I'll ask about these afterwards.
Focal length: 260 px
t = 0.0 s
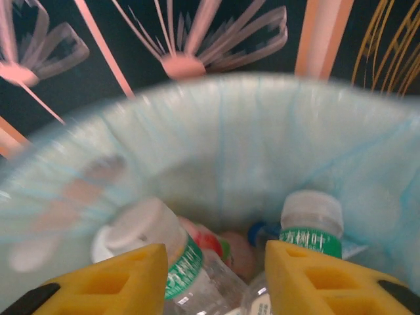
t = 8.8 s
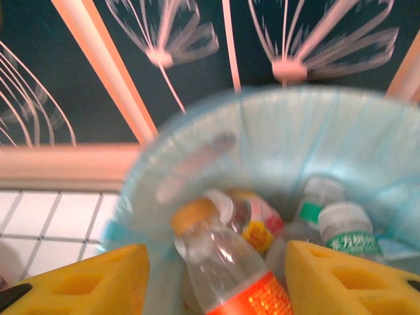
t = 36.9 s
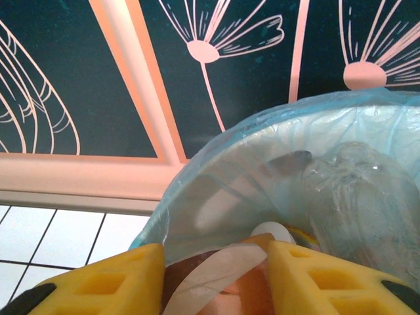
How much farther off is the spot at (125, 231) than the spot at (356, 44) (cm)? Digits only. 22.4
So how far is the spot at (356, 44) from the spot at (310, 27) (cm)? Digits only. 4.3
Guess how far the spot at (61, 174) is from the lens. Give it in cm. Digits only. 45.9
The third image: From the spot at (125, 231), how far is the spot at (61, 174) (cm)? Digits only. 15.6
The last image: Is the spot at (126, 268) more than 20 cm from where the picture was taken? No.
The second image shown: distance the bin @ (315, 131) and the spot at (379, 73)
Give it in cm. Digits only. 13.2
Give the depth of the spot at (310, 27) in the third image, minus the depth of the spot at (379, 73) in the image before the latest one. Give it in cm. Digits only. -7.8
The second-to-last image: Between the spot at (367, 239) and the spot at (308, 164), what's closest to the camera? spot at (367, 239)
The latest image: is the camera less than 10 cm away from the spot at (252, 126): No.
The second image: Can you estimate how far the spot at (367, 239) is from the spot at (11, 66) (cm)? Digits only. 44.0
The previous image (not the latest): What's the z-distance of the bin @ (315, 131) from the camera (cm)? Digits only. 22.7
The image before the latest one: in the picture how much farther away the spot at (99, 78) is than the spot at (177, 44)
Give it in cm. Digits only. 5.1
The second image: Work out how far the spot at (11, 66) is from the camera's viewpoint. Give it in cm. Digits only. 33.1
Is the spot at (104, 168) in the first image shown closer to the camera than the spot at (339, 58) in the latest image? Yes.
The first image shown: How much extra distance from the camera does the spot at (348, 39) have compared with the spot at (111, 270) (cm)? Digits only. 18.4
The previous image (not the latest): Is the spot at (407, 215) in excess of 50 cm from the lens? No.
